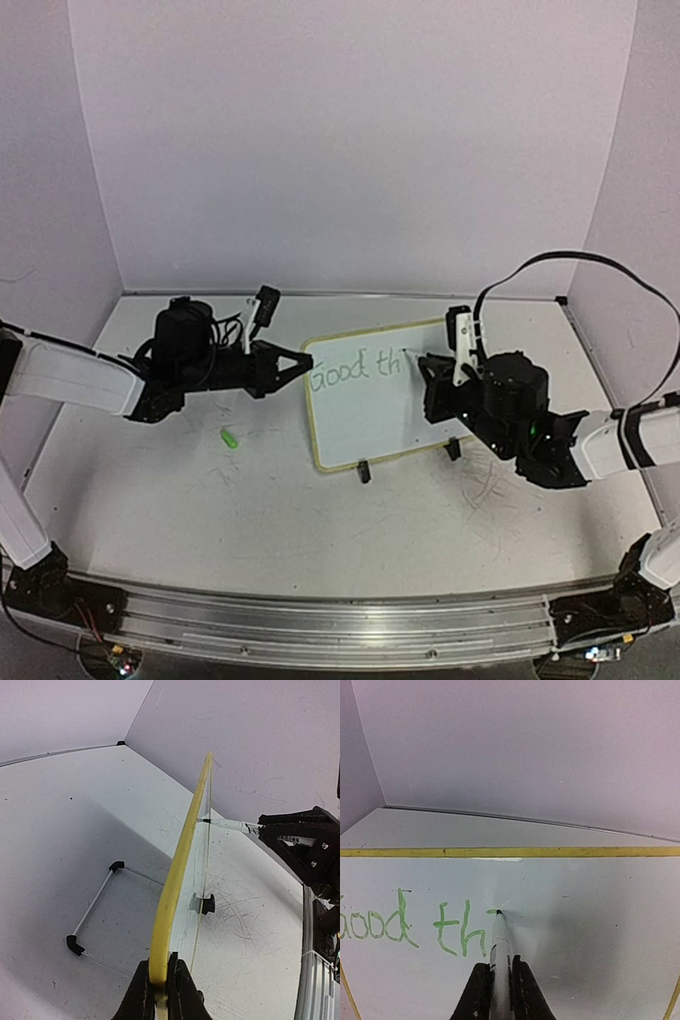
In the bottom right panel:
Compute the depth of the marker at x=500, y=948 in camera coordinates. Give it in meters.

~0.106 meters

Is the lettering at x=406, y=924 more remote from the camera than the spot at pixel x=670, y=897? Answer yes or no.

yes

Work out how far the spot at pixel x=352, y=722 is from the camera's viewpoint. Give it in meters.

~0.601 meters

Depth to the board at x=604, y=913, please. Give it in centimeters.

~13.8 centimeters

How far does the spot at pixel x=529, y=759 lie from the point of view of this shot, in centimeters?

~52.5 centimeters

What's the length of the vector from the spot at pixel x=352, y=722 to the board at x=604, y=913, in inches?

~33.8 inches

